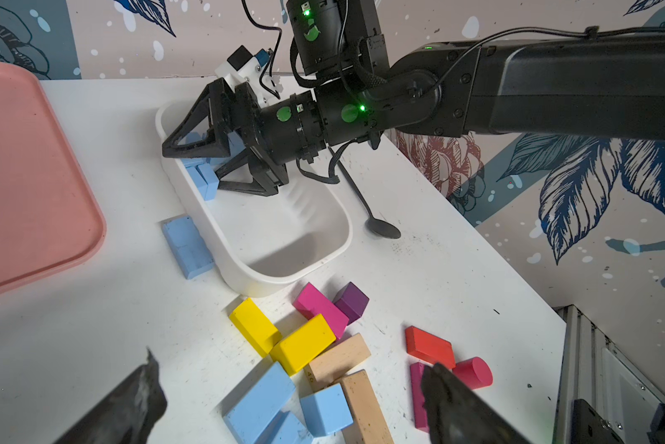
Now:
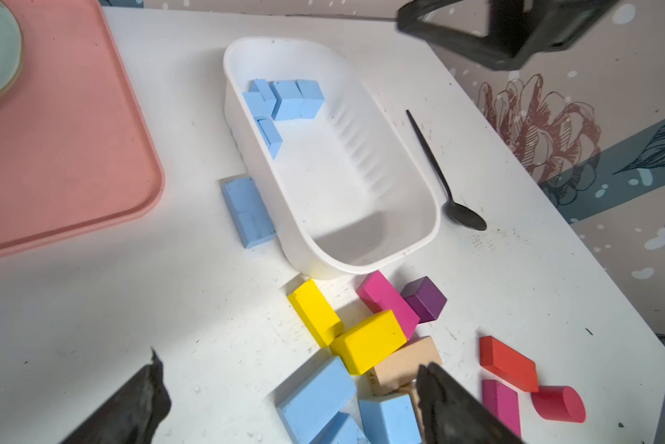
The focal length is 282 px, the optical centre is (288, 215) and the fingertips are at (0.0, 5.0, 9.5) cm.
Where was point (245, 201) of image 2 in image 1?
[184, 237]
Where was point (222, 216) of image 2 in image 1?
[163, 253]
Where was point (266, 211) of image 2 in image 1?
[204, 243]
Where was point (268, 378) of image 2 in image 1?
[214, 393]
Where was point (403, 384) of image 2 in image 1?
[337, 377]
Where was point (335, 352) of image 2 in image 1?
[275, 359]
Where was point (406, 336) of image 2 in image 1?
[336, 334]
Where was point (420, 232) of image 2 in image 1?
[339, 243]
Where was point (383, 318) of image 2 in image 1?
[314, 322]
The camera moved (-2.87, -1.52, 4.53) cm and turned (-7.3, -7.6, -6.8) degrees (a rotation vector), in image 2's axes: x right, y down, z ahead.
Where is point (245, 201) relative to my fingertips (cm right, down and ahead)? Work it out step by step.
Same point in image 1: (184, 237)
Lens distortion: small
Without the rotation = (184, 237) rotated by (7.3, 7.6, 6.8) degrees = (225, 191)
Shift in x = 225 − 245 = -20 px
Pixels from centre = 225 − 288 = -63 px
Depth = (focal length × move right − pixels from centre × move ahead) ÷ shift = (282 × (-2.87) − (-63) × 4.53) ÷ (-20) = (-809.34 − (-285.39)) ÷ (-20) = -523.95 ÷ (-20) = 26.2 cm
Right of the camera = (x − centre x) × depth ÷ focal length = (245 − 288) × 26.2 ÷ 282 = -4.0 cm
Down from the camera = (y − centre y) × depth ÷ focal length = (201 − 215) × 26.2 ÷ 282 = -1.3 cm
Offset = (right, down, depth) − fingertips = (-4.0, -1.3, 26.2) − (0.0, 5.0, 9.5) = (-4.0, -6.3, 16.7) cm
If I closed now, would that point be between the fingertips? no
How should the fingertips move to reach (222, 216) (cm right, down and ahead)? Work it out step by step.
Same point in image 1: (163, 253)
Lens distortion: small
Without the rotation = (163, 253) rotated by (7.3, 7.6, 6.8) degrees = (205, 204)
Shift in x = 205 − 222 = -17 px
Pixels from centre = 205 − 288 = -83 px
Depth = (focal length × move right − pixels from centre × move ahead) ÷ shift = (282 × (-2.87) − (-83) × 4.53) ÷ (-17) = (-809.34 − (-375.99)) ÷ (-17) = -433.35 ÷ (-17) = 25.5 cm
Right of the camera = (x − centre x) × depth ÷ focal length = (222 − 288) × 25.5 ÷ 282 = -6.0 cm
Down from the camera = (y − centre y) × depth ÷ focal length = (216 − 215) × 25.5 ÷ 282 = 0.1 cm
Offset = (right, down, depth) − fingertips = (-6.0, 0.1, 25.5) − (0.0, 5.0, 9.5) = (-6.0, -4.9, 16.0) cm
If I closed now, would that point be between the fingertips? no
